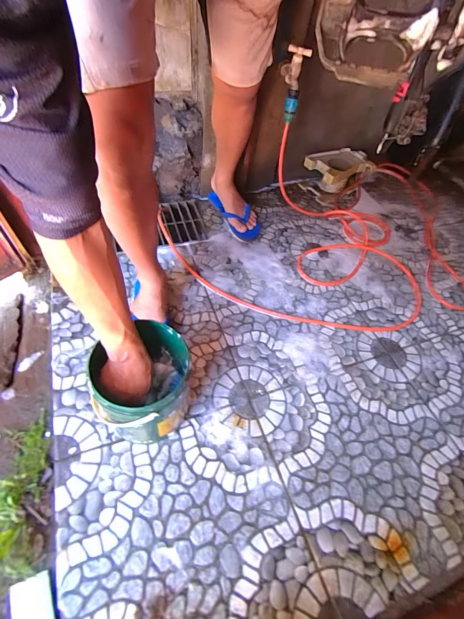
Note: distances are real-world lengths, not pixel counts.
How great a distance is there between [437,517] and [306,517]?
0.859 feet

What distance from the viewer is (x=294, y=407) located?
2.232 ft

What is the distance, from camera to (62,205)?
29.5 centimetres

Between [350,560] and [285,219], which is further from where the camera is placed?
[285,219]

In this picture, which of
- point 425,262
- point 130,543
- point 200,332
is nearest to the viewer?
point 130,543

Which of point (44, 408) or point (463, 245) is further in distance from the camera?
point (463, 245)

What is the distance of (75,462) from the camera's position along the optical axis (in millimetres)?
561

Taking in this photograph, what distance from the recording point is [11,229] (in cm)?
74.4

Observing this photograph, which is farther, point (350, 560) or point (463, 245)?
point (463, 245)

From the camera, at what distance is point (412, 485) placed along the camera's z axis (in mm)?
609

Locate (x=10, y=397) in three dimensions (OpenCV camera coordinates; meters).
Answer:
(-0.485, 0.193, 0.650)

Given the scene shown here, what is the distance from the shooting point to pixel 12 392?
658mm

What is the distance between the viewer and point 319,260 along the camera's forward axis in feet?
3.25

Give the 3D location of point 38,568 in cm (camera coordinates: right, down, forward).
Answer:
(-32.5, 43.4, 49.7)

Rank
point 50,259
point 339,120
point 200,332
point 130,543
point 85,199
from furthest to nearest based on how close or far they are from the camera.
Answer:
point 339,120, point 200,332, point 130,543, point 50,259, point 85,199

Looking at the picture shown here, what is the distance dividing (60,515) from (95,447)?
114 mm

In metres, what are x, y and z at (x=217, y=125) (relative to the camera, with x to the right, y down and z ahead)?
(-0.040, -0.499, 0.806)

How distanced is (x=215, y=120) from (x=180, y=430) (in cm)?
78.3

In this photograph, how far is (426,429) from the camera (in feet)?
2.24

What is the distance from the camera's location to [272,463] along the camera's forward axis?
1.985 ft

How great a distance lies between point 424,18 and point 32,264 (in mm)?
961

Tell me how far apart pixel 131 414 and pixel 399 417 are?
604 mm

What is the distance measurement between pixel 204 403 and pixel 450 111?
834 millimetres
